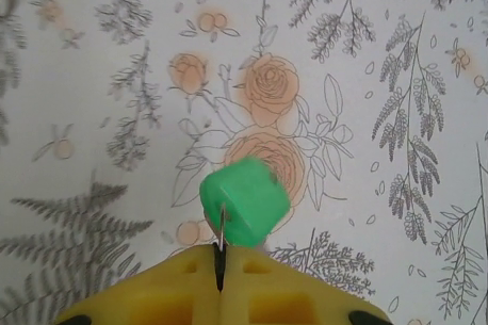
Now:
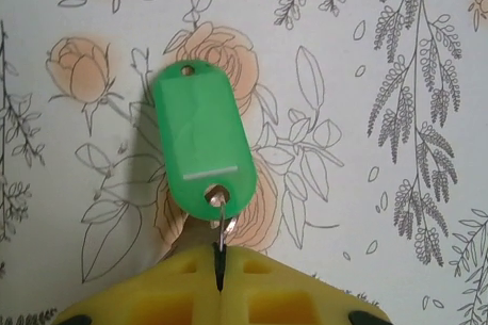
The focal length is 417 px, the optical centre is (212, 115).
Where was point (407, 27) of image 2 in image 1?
[405, 69]
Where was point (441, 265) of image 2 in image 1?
[425, 244]
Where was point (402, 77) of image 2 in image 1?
[399, 102]
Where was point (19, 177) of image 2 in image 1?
[144, 133]
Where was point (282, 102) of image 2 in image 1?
[313, 109]
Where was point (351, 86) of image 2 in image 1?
[361, 104]
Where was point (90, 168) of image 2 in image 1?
[186, 134]
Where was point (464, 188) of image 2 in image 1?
[445, 188]
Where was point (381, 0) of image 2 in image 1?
[387, 50]
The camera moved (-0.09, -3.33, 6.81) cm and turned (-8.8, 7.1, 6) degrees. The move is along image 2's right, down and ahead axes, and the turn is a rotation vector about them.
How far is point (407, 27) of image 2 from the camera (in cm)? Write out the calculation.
Match in image 1: (405, 69)
Lens distortion: small
Corrected for the turn = (405, 69) rotated by (8.8, -7.1, -6) degrees = (341, -11)
Shift in x = 341 - 407 = -66 px
Pixels from centre = 341 - 212 = 129 px
Depth = (focal length * move right - pixels from centre * move ahead) / shift = (417 * (-0.09) - 129 * 6.81) / (-66) = (-37.53 - 878.49) / (-66) = -916.02 / (-66) = 13.9 cm
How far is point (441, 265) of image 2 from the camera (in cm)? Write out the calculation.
Match in image 1: (425, 244)
Lens distortion: small
Corrected for the turn = (425, 244) rotated by (8.8, -7.1, -6) degrees = (366, 153)
Shift in y = 153 - 265 = -112 px
Pixels from centre = 153 - 115 = 38 px
Depth = (focal length * move down - pixels from centre * move ahead) / shift = (417 * (-3.33) - 38 * 6.81) / (-112) = (-1388.61 - 258.78) / (-112) = -1647.39 / (-112) = 14.7 cm
